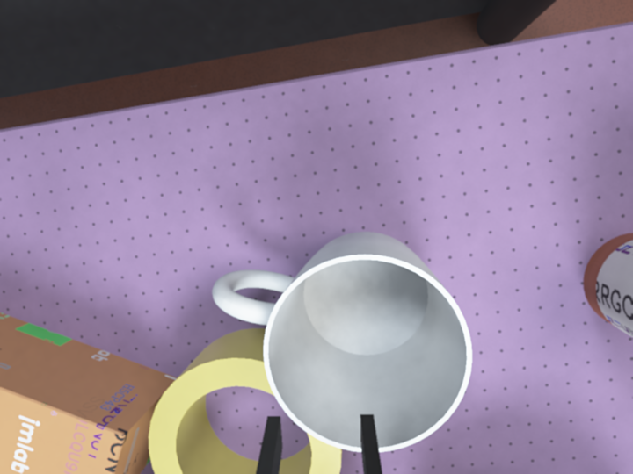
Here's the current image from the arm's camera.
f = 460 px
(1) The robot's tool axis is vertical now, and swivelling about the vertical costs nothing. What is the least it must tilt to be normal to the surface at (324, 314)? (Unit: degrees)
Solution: 0
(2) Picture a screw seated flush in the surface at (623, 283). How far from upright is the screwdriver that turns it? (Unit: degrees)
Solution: 90
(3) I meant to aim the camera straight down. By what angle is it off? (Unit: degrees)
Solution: 10
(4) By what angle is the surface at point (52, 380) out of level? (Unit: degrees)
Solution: 90
